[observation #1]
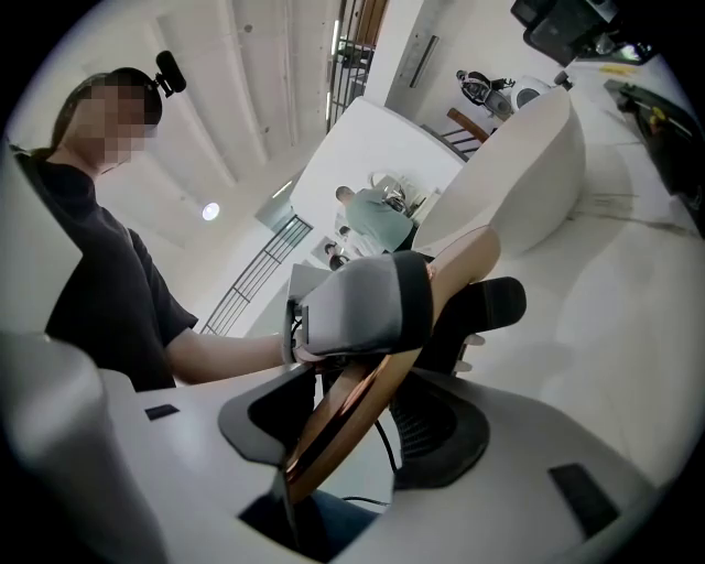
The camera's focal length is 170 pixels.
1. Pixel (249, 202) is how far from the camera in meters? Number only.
4.98
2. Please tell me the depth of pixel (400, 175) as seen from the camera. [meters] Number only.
1.81
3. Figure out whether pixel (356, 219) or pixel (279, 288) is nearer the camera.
pixel (356, 219)
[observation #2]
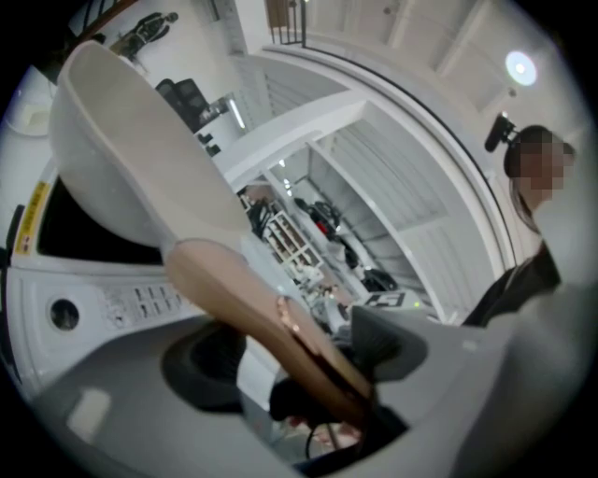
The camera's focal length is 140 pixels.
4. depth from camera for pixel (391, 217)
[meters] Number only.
2.17
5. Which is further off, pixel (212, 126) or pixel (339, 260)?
pixel (212, 126)
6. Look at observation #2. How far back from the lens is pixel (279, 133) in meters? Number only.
0.84
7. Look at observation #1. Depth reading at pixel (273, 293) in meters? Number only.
4.65
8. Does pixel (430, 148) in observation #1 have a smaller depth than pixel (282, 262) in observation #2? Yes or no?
Yes
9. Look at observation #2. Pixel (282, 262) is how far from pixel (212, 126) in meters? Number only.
5.75
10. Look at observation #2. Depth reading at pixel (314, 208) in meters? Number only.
0.91
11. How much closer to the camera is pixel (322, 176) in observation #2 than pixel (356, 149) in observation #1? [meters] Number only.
0.65
